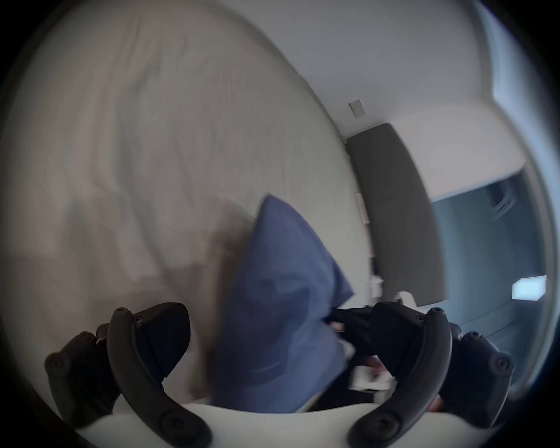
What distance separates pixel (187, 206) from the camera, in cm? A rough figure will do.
11 centimetres.
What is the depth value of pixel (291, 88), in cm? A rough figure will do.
46 centimetres.
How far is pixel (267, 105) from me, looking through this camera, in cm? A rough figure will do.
27 centimetres.
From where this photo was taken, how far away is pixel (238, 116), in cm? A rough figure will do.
18 centimetres.
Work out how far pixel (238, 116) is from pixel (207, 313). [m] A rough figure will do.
0.22 metres.
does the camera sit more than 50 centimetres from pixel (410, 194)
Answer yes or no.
Yes.
